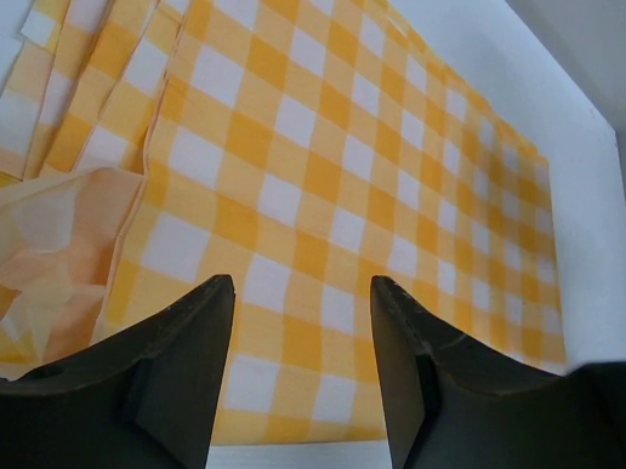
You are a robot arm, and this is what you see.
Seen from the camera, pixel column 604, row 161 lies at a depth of 71.2 cm.
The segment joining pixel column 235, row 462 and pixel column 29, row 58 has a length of 20.3 cm.
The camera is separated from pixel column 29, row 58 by 20.2 cm.
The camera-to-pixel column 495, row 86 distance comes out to 49.8 cm.
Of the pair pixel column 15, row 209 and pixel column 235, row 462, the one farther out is pixel column 235, row 462.
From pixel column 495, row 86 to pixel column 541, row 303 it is 23.2 cm.
